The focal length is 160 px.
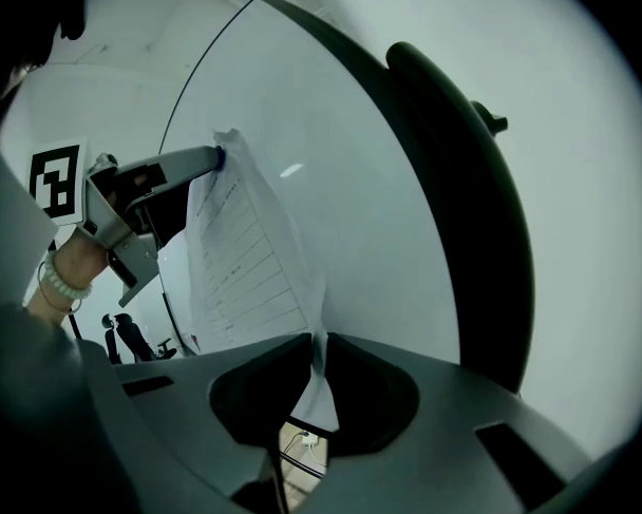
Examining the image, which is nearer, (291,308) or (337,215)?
(337,215)

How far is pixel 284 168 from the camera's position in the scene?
10.6 centimetres

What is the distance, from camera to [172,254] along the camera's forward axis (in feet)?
1.14

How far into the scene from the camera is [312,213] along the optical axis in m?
0.10

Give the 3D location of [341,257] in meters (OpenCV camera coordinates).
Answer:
(0.012, 0.000, 0.094)

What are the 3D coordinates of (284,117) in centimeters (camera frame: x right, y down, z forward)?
(-2.8, -11.0, 10.0)

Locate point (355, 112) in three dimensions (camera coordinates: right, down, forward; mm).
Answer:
(21, -87, 75)

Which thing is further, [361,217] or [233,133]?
[233,133]

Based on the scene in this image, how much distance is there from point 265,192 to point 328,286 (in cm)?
9.4

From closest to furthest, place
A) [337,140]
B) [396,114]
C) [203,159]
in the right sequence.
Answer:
1. [396,114]
2. [337,140]
3. [203,159]

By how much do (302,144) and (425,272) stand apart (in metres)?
0.11

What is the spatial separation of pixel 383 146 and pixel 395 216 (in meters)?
0.04

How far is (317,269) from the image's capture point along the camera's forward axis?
11.7cm

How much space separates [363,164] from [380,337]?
3.98 inches

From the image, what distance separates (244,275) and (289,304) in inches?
2.13

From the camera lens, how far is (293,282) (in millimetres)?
124

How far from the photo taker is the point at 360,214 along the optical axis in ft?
0.28

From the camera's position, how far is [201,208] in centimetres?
17.9

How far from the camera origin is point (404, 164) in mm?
69

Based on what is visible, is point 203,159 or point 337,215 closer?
point 337,215

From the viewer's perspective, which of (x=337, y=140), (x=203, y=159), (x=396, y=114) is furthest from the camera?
(x=203, y=159)

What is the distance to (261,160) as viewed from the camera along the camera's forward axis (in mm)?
126

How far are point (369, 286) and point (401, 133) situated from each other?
0.277 feet
